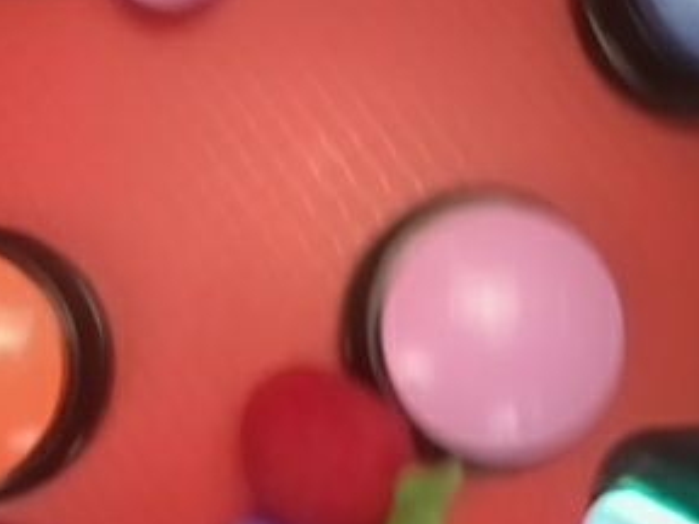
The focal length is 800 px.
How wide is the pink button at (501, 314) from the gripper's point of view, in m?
The pink button at (501, 314): about 0.071 m.
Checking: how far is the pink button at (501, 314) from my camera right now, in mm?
I'd say 227 mm.
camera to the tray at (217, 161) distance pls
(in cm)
Depth: 26.0 cm.
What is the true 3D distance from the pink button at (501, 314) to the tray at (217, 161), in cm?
About 10.2 cm apart.
